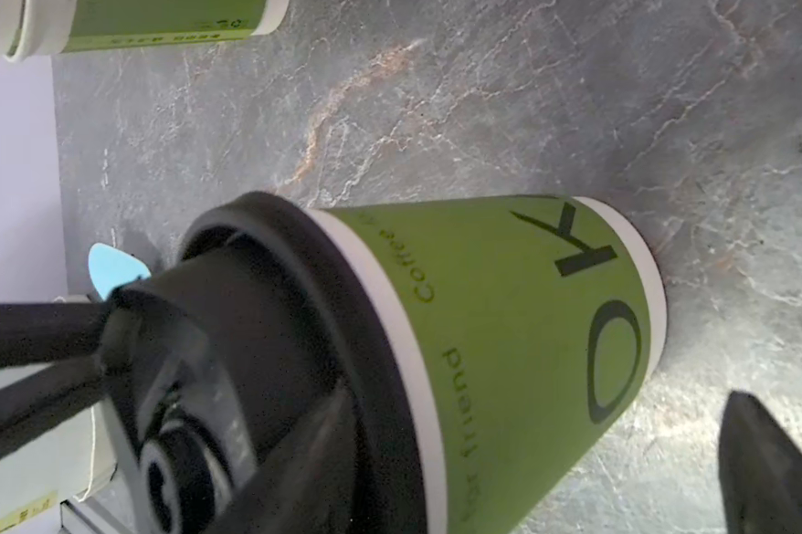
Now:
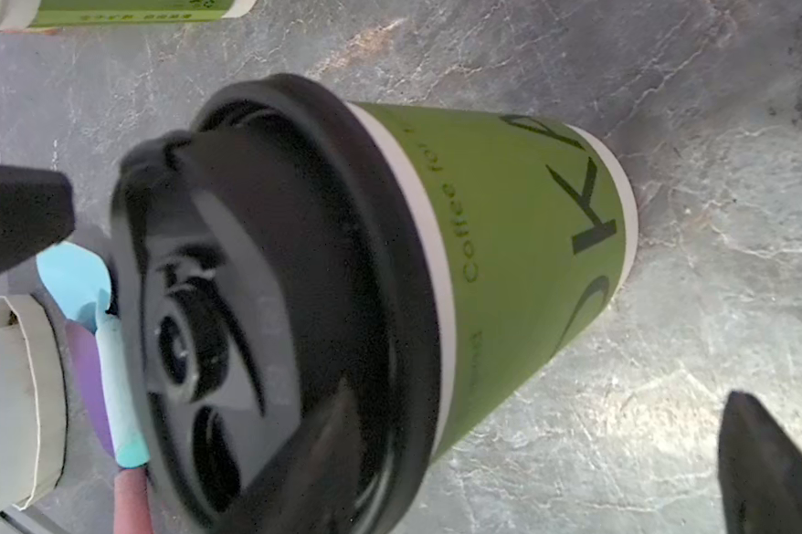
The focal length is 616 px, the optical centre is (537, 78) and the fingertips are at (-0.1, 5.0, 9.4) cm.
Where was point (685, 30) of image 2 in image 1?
[708, 58]
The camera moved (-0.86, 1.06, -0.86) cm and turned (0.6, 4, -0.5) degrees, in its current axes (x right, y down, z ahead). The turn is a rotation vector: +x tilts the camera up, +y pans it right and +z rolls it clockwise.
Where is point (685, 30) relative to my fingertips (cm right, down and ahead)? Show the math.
Match in image 1: (708, 58)
Lens distortion: small
Without the rotation = (708, 58) rotated by (-0.6, -4, 0.5) degrees = (663, 66)
Shift in y = 66 − 30 = 36 px
Pixels from centre = 66 − 78 = -12 px
Depth = (focal length × move down − pixels from centre × move ahead) ÷ shift = (616 × 1.06 − (-12) × (-0.86)) ÷ 36 = (652.96 − 10.32) ÷ 36 = 642.64 ÷ 36 = 17.9 cm
Right of the camera = (x − centre x) × depth ÷ focal length = (685 − 537) × 17.9 ÷ 616 = 4.3 cm
Down from the camera = (y − centre y) × depth ÷ focal length = (30 − 78) × 17.9 ÷ 616 = -1.4 cm
Offset = (right, down, depth) − fingertips = (4.3, -1.4, 17.9) − (-0.1, 5.0, 9.4) = (4.4, -6.4, 8.5) cm
Between the fingers? no
